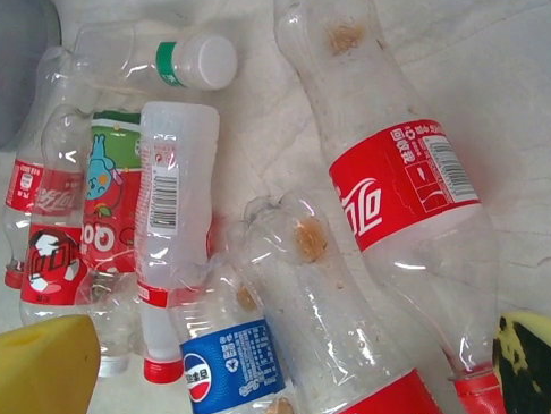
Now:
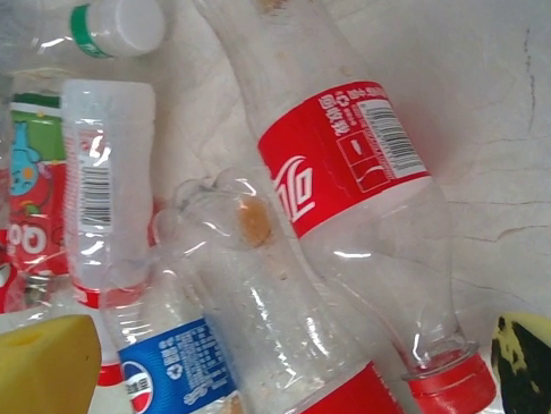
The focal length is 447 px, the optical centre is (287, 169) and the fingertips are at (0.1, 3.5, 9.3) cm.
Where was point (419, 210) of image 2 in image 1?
[468, 235]
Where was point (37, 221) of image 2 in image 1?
[108, 222]
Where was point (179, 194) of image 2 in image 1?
[249, 209]
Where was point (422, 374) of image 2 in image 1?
[467, 376]
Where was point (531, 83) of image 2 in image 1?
out of view
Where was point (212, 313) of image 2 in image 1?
[274, 314]
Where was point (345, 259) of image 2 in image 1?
[403, 269]
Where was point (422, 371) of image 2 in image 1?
[467, 373]
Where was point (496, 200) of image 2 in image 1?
[537, 230]
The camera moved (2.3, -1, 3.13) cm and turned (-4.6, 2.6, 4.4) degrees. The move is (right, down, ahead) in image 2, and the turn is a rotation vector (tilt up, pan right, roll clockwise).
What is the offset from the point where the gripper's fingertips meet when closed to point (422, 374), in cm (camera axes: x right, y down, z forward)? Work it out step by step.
Match in image 1: (467, 376)
Lens distortion: small
With the camera's turn undone = (467, 376) rotated by (4.6, -2.6, -4.4) degrees = (452, 318)
Disparity in y = 318 − 374 = -56 px
Pixels from centre = 318 − 169 = 149 px
Depth = (focal length × move down − pixels from centre × move ahead) ÷ disparity = (447 × (-1) − 149 × 3.13) ÷ (-56) = (-447 − 466.37) ÷ (-56) = -913.37 ÷ (-56) = 16.3 cm
Right of the camera = (x − centre x) × depth ÷ focal length = (422 − 287) × 16.3 ÷ 447 = 4.9 cm
Down from the camera = (y − centre y) × depth ÷ focal length = (374 − 169) × 16.3 ÷ 447 = 7.5 cm
From the fingertips = (right, down, depth) − fingertips = (4.9, 7.5, 16.3) − (0.1, 3.5, 9.3) = (4.8, 4.0, 7.0) cm
Is that point where the fingertips would close? no
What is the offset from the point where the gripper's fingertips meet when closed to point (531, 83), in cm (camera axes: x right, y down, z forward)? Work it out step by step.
Match in image 1: out of view, so can't triangulate
Estimated depth ≈ 18.3 cm
Right of the camera = (x − centre x) × depth ÷ focal length = (531 − 287) × 18.3 ÷ 447 = 10.0 cm
Down from the camera = (y − centre y) × depth ÷ focal length = (83 − 169) × 18.3 ÷ 447 = -3.5 cm
From the fingertips = (right, down, depth) − fingertips = (10.0, -3.5, 18.3) − (0.1, 3.5, 9.3) = (9.9, -7.0, 9.0) cm
Is that point where the fingertips would close? no
